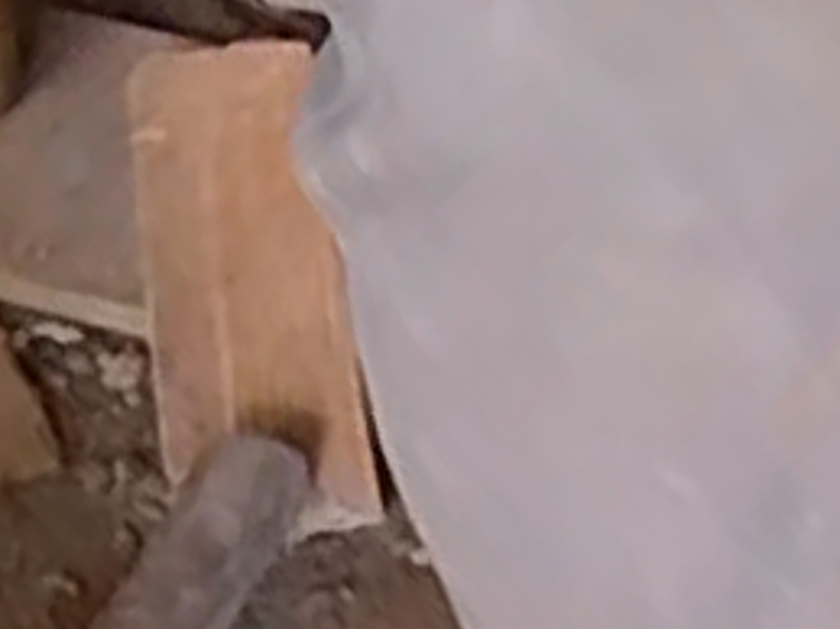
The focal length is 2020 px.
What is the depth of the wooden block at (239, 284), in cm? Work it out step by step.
Edges: (232, 43), (314, 531)
Actual size ≈ 17.9 cm
Size in the image = √((314 - 232)² + (531 - 43)²) = 495 px
Distance = focal length · actual size / size in the image = 2020 · 17.9 / 495 = 73.0 cm
